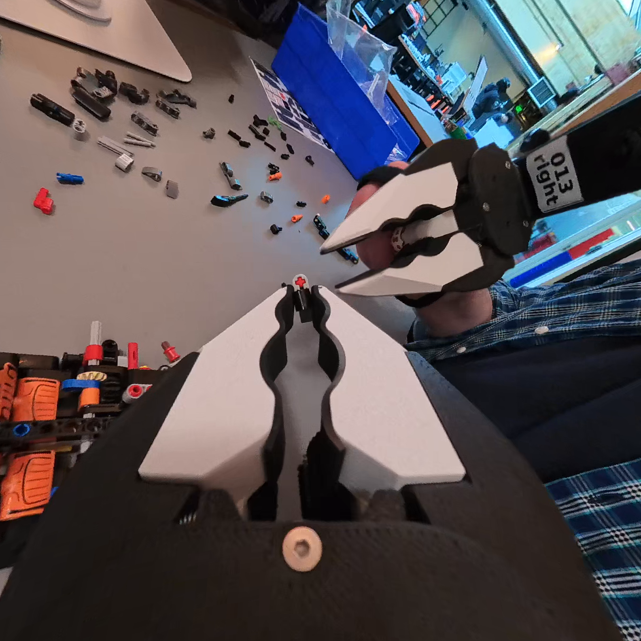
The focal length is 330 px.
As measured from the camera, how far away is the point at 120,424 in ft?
0.232

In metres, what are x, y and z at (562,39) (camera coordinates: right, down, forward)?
(3.547, -4.142, 5.038)

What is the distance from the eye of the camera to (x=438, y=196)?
195 mm

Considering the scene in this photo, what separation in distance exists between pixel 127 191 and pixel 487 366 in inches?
14.45

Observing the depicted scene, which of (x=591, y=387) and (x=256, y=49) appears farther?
(x=256, y=49)

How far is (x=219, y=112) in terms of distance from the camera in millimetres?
405

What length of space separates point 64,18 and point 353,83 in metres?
0.416

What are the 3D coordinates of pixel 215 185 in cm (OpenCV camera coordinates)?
(-10.9, -14.0, 33.3)

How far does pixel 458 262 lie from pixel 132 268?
21.6 cm

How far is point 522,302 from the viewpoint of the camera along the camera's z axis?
1.246 ft

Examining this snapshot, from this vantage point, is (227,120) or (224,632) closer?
(224,632)

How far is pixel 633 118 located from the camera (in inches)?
6.43

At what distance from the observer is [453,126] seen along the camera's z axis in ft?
7.982

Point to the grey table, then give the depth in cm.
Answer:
[105,262], 21.1 cm

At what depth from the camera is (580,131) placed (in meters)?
0.186

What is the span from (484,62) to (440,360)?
354.2cm

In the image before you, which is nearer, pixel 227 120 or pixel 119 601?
pixel 119 601

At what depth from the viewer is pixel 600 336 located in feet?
0.978
